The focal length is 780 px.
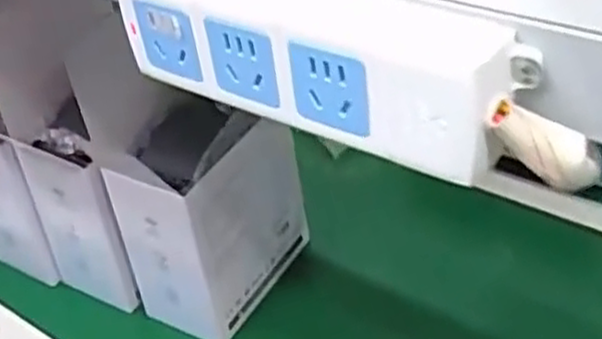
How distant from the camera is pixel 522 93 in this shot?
26.7 centimetres

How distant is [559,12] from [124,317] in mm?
624

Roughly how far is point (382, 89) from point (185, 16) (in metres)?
0.091

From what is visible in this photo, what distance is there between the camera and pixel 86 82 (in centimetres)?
70.8

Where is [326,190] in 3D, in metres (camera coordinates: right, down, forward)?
(0.032, 0.026, 0.969)

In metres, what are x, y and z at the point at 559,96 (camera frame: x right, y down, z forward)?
(0.087, -0.025, 0.262)

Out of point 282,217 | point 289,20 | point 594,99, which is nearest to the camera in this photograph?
point 594,99

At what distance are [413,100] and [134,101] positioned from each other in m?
0.486

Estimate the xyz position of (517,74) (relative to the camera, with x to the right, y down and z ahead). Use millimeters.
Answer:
(74, -32, 264)

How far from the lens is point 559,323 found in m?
0.774

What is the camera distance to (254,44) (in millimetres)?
297

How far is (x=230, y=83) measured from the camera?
31.7 cm

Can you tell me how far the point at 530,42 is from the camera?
0.259m

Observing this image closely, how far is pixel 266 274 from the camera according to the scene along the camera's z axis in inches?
30.66

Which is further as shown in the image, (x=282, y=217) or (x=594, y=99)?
(x=282, y=217)

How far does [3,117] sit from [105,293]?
20.0cm

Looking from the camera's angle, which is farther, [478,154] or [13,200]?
[13,200]

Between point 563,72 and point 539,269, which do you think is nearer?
point 563,72

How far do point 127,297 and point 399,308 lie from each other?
0.275m

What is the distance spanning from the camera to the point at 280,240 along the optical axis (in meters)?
0.789

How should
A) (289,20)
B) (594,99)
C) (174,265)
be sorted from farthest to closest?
1. (174,265)
2. (289,20)
3. (594,99)

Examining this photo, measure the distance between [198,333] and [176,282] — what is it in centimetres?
6.2

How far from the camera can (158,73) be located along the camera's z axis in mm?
346
